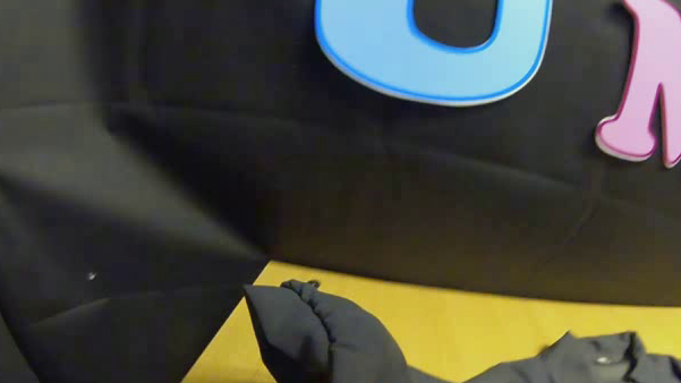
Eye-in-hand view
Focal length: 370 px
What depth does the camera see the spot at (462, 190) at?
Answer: 19.1 inches.
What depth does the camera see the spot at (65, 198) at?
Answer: 16.8 inches.
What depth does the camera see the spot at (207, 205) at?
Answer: 21.4 inches.
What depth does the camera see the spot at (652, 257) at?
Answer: 18.5 inches.
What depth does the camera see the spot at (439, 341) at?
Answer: 17.5 inches.
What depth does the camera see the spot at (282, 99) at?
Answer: 17.6 inches.
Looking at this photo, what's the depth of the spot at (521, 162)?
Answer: 17.7 inches.
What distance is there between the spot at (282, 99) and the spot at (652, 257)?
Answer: 27.3 inches.
